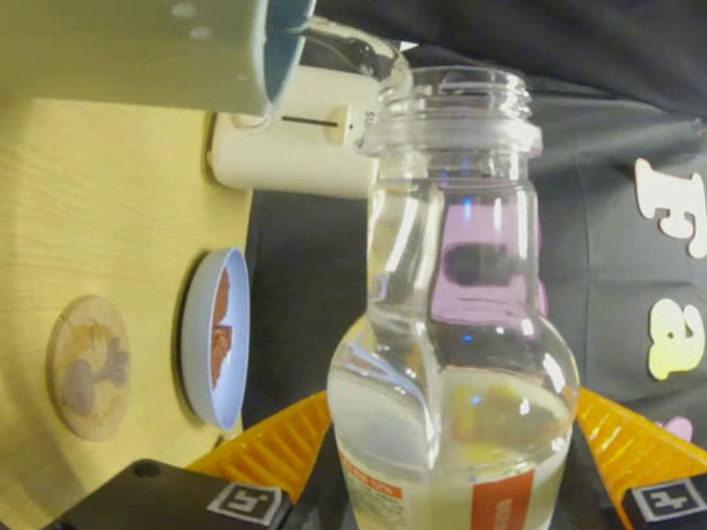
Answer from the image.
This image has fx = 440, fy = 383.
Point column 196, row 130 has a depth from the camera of 40 centimetres.
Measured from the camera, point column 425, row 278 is 9 centimetres away.
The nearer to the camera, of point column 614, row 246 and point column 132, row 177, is point column 132, row 177.
